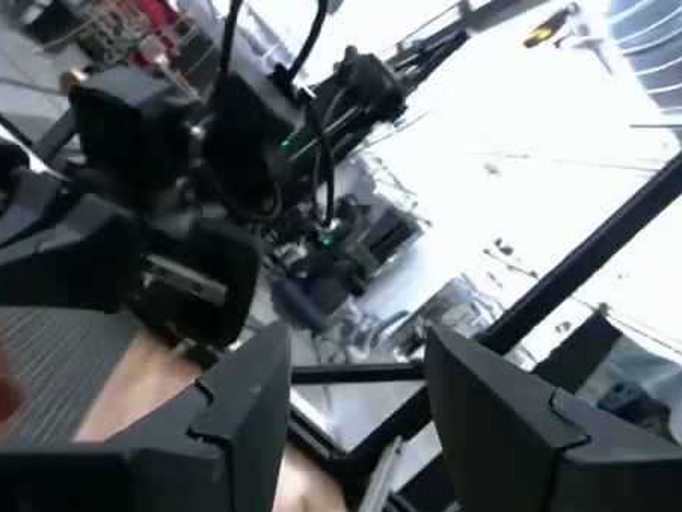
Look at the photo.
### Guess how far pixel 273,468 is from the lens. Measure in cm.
Around 8 centimetres.

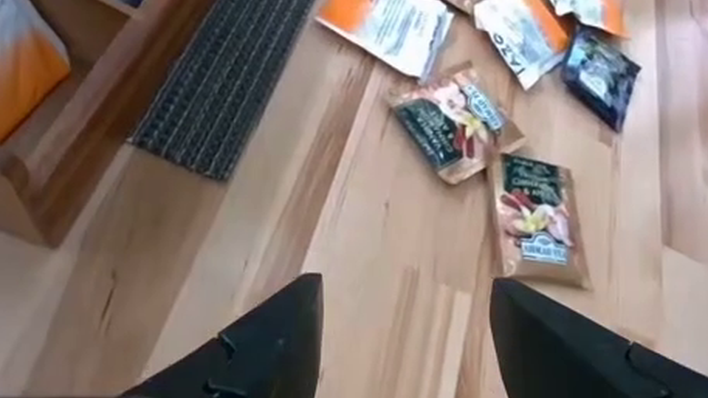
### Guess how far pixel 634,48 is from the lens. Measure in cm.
Around 40 centimetres.

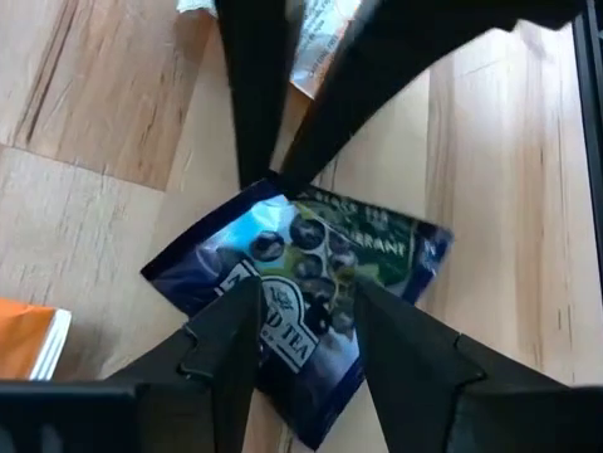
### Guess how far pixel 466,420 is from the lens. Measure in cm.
Around 6 centimetres.

